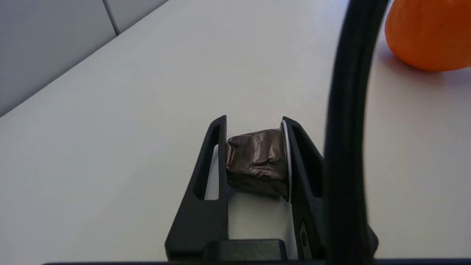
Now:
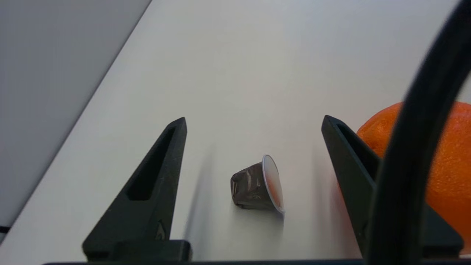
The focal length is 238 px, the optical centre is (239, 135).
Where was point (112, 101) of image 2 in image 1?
out of view
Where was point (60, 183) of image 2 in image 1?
[149, 22]
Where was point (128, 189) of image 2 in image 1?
on the gripper
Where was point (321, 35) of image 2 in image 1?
out of view
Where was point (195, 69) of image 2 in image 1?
out of view
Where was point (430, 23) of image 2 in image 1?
out of view
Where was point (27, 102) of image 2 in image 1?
out of view
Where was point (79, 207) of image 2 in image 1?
[164, 35]
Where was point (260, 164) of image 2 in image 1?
moved
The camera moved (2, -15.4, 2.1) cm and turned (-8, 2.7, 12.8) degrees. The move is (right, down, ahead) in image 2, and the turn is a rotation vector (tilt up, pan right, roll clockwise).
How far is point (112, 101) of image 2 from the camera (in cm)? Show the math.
In image 1: out of view, so can't triangulate
Depth by eye ≈ 22.1 cm
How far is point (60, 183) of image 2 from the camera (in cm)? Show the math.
In image 1: (149, 22)
Lens distortion: small
Without the rotation = (149, 22) rotated by (8, -2.7, -12.8) degrees = (99, 2)
Disparity in y = 2 - 183 = -181 px
Pixels from centre = 2 - 135 = -133 px
Depth = (focal length × move down - pixels from centre × move ahead) / disparity = (238 × (-15.4) - (-133) × 2.1) / (-181) = (-3665.2 - (-279.3)) / (-181) = -3385.9 / (-181) = 18.7 cm
